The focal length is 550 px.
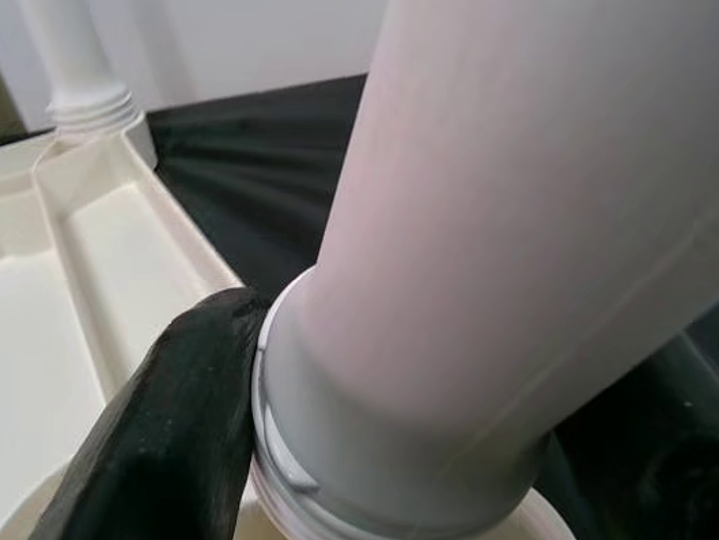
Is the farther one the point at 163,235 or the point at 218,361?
the point at 163,235

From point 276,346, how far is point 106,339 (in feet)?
0.63

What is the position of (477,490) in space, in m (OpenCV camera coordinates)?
(0.014, 0.026, 0.066)

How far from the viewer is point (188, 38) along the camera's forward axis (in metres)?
0.48

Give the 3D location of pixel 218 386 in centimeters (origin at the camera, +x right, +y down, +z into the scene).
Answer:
(-1.6, 1.3, 6.3)

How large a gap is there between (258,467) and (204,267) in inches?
7.98

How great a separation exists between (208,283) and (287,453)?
19.9cm

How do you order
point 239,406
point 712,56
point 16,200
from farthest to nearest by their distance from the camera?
point 16,200
point 239,406
point 712,56

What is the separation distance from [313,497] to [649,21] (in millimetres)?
59

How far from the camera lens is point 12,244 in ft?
0.96

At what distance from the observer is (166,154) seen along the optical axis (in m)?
0.41

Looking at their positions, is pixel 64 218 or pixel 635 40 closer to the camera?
pixel 635 40

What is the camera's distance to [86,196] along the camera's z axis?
13.45 inches

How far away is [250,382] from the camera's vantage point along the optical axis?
0.226 ft

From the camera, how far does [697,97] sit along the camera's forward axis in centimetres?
4.3

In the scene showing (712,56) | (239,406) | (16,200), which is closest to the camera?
(712,56)

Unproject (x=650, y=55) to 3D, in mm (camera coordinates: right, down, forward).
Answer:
(23, -17, 43)

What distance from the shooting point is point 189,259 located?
276mm

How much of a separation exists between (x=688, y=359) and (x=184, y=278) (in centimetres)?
23.8

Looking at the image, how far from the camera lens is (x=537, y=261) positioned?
0.174ft

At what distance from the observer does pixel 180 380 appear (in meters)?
0.06

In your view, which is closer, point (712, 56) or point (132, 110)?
point (712, 56)
